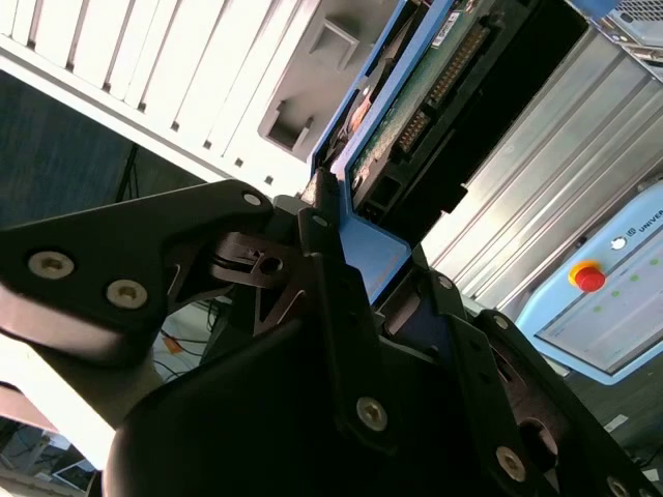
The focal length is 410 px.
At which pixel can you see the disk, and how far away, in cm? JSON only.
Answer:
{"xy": [414, 115], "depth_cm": 12.5}

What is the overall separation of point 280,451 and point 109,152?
147.1 centimetres

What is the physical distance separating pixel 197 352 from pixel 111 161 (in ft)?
2.47

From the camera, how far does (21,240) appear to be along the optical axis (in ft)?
0.23

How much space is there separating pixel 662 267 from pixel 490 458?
1.847ft

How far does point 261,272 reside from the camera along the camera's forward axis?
0.359 feet

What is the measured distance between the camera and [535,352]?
116 mm

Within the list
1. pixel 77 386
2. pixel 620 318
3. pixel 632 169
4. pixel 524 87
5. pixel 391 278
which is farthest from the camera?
pixel 620 318

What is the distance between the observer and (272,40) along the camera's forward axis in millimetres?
411

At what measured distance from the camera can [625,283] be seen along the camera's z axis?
50.1cm

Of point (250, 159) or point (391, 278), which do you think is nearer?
point (391, 278)

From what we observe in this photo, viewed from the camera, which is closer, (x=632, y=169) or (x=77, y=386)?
(x=77, y=386)

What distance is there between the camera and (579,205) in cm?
48.6

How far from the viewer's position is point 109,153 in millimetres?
1312

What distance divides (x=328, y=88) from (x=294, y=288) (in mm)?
365

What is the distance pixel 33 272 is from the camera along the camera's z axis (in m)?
0.07

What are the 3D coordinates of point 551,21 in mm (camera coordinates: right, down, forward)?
(59, -60, 108)

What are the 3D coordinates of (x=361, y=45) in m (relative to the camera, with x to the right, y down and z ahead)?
(0.030, -0.197, 0.402)
